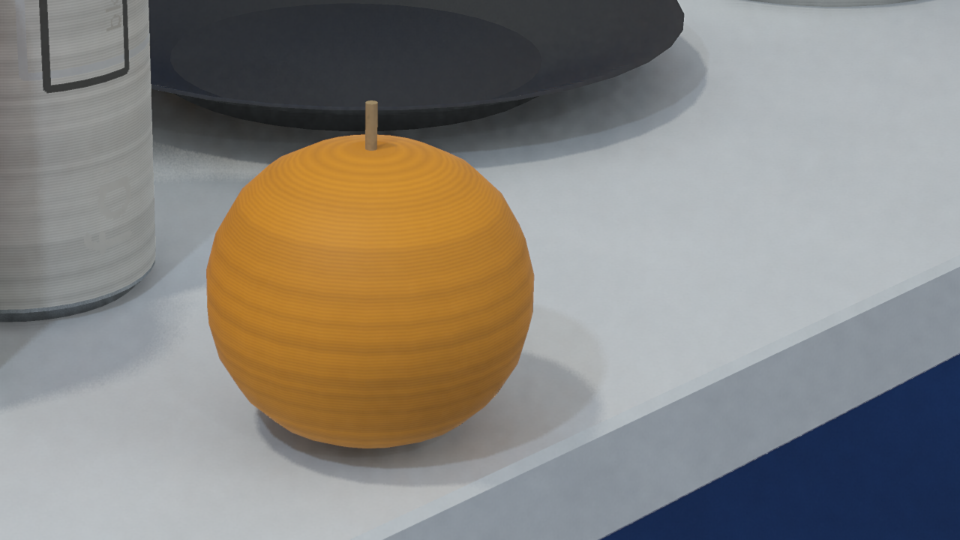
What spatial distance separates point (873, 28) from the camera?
2.715ft

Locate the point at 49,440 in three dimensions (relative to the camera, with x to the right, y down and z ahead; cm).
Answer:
(-9.3, 3.7, 52.7)

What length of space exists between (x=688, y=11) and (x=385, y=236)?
370mm

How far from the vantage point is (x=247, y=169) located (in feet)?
2.251

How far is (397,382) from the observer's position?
1.625 feet

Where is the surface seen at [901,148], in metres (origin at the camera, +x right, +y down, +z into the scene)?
(0.123, -0.036, 0.715)

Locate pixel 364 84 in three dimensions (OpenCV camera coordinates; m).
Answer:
(-0.035, -0.057, 0.746)

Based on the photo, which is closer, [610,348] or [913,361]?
[610,348]

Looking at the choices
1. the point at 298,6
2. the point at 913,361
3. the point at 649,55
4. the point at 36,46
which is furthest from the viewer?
the point at 298,6

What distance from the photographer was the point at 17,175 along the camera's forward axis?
566 mm

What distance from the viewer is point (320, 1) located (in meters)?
0.826

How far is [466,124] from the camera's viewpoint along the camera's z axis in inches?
28.57

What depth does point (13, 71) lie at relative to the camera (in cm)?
55.7

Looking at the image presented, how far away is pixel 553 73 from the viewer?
75.2 centimetres

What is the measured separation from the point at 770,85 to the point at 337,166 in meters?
0.292

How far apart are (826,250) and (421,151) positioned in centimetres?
16.3

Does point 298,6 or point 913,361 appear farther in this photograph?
point 298,6

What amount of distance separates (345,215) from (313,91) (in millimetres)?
250

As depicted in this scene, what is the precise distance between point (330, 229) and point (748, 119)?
27.0 centimetres

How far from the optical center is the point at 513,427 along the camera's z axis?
53.8 cm

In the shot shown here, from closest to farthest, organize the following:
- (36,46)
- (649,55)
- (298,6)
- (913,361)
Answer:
1. (36,46)
2. (913,361)
3. (649,55)
4. (298,6)

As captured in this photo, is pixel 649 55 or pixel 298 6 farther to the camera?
pixel 298 6

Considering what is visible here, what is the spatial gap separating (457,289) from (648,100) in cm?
26.8
